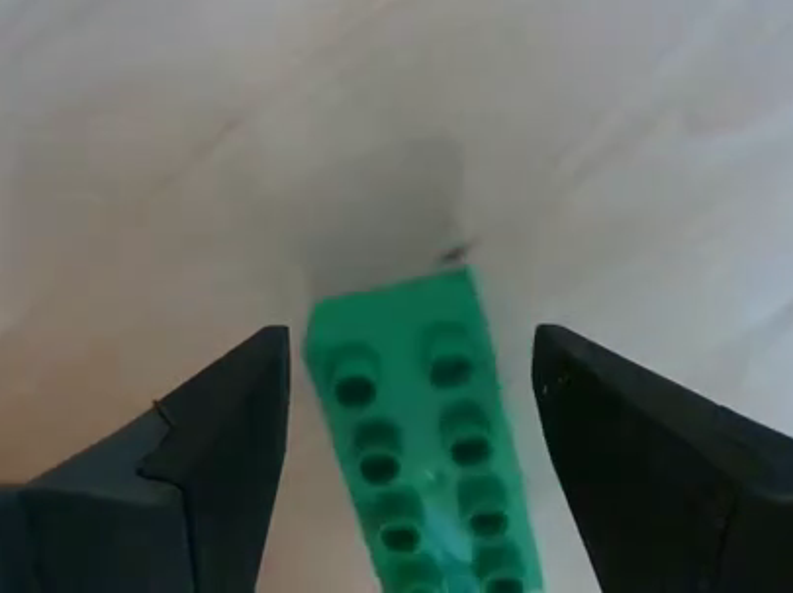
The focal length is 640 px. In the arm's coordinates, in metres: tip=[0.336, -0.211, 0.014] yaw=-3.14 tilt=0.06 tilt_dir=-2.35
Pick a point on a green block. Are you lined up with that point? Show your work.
Green block: pixel (421, 417)
Going straight down, the gripper lands at: (378, 265)
Error right in the image ≈ 0.007 m
Error up in the image ≈ -0.023 m
Image right, in the arm's axes = (cos(yaw), sin(yaw)) = (cos(-3.14), sin(-3.14)) = (-1.000, -0.002)
Image up, in the arm's axes = (-sin(yaw), cos(yaw)) = (0.002, -1.000)
Move = error right × image right + error up × image up = 0.007 × (-1.000, -0.002) + (-0.023) × (0.002, -1.000) = (-0.007, 0.023) m
Target = tip + move = (0.336, -0.211) + (-0.007, 0.023) = (0.329, -0.188) m
Distance to move = √((-0.007)² + 0.023²) = 0.024 m
Lined up (within 0.02 m)? 0.024 ≥ 0.02, so no
